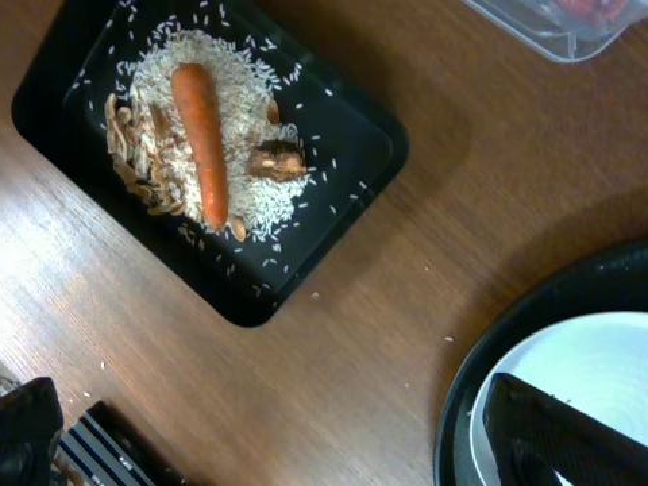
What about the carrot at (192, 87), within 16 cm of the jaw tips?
No
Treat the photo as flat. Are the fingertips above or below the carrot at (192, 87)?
Below
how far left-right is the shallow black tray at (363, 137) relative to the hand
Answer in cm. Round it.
6 cm to the right
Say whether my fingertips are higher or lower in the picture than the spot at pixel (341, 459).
Higher
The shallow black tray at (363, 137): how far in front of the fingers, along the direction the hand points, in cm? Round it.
25 cm
